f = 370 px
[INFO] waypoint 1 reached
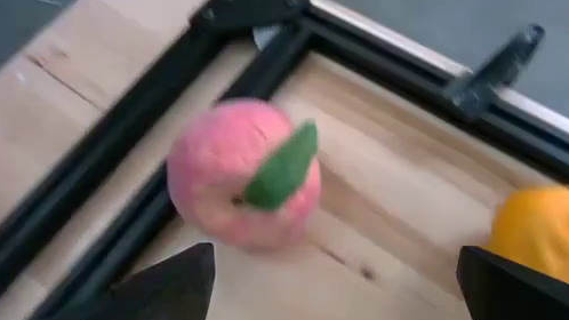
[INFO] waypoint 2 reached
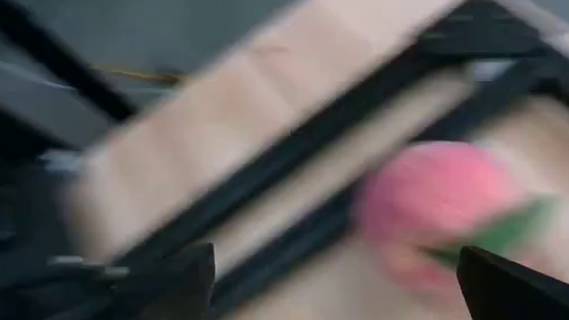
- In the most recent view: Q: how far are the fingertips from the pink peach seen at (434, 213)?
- Measured at the fingertips, my distance to the pink peach seen at (434, 213) is 0.071 meters.
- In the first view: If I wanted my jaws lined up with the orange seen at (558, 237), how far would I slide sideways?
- To be in line with the orange seen at (558, 237), the fingertips should slide 0.115 meters right.
